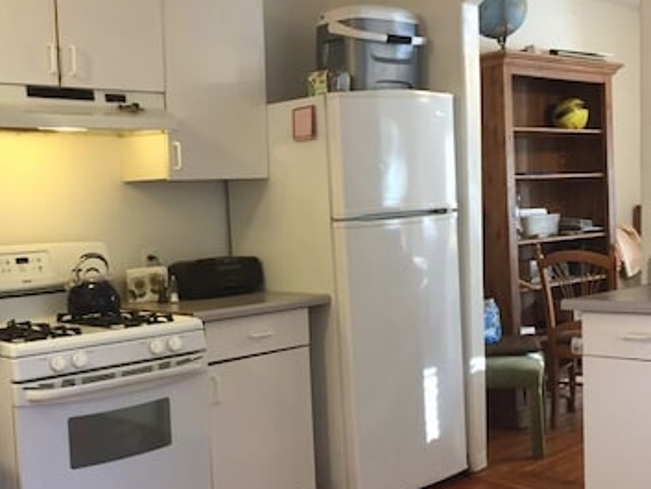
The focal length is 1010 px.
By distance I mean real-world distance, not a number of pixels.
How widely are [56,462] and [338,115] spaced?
5.57 feet

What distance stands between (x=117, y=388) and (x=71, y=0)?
1.34 m

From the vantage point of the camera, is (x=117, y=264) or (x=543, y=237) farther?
(x=543, y=237)

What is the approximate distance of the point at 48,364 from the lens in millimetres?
2955

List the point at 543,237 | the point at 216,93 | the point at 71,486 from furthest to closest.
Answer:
the point at 543,237 → the point at 216,93 → the point at 71,486

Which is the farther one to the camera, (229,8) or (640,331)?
(229,8)

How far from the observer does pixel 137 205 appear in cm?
403

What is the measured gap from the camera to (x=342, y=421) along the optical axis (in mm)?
3973

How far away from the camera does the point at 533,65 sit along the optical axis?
18.8 feet

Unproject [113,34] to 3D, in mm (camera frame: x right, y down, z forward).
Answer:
(-752, -743, 3572)

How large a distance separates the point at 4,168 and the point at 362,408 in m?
1.64

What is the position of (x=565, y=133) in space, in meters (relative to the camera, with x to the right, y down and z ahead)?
(1.47, -0.67, 6.32)

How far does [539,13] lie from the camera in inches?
250

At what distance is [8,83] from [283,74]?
1.61 meters

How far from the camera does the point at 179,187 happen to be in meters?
4.19

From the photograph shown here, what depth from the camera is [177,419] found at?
3362 mm

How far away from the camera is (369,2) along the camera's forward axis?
4.72 m

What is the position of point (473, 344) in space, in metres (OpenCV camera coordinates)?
(0.65, 0.44, 4.47)

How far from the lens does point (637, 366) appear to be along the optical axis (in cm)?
323

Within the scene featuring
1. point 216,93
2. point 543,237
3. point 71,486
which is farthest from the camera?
point 543,237

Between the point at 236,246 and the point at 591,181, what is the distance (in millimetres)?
3057

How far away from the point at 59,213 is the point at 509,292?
8.75 feet

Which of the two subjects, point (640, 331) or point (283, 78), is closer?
point (640, 331)
